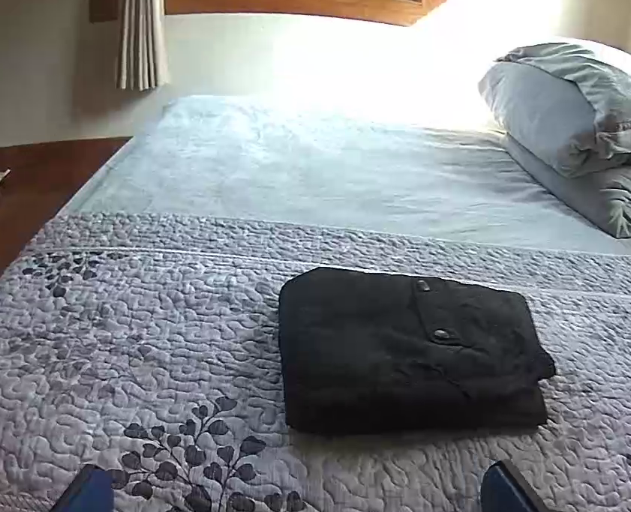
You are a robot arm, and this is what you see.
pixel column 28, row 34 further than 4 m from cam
No
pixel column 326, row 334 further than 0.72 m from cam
No
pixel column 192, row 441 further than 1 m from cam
No
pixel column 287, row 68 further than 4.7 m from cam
No
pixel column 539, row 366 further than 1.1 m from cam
No
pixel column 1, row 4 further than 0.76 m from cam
Yes
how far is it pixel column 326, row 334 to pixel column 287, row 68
1.88 m
